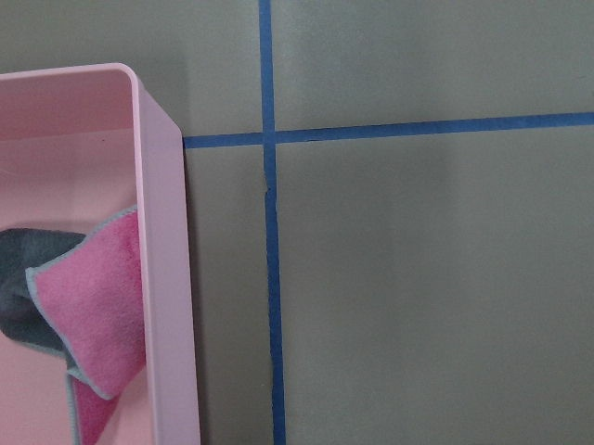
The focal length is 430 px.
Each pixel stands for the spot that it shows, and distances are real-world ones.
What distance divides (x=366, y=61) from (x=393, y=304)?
0.200 meters

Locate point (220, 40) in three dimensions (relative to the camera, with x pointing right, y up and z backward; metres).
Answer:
(-0.066, 0.154, -0.364)

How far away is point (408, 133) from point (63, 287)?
284mm

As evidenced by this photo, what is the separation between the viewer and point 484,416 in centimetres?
33.6

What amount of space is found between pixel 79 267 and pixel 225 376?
143 mm

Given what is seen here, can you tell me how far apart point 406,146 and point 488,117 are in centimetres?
6.9

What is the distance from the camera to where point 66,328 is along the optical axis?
0.985 ft

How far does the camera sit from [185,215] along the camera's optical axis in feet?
1.150

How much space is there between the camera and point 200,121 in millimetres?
362

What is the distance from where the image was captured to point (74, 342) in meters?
0.301

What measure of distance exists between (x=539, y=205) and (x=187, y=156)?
0.945 ft

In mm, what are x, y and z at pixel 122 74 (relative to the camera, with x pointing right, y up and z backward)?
(-110, 92, -268)

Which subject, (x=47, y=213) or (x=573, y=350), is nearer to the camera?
(x=573, y=350)

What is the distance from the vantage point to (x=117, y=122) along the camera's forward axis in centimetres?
34.9

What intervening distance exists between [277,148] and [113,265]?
0.155 metres

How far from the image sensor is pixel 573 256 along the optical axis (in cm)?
33.7

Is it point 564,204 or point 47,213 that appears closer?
point 564,204

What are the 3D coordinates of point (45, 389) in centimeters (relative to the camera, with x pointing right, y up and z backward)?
(-21.4, -14.3, -36.1)

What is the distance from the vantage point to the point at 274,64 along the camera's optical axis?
14.17 inches

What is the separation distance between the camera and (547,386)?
13.15 inches
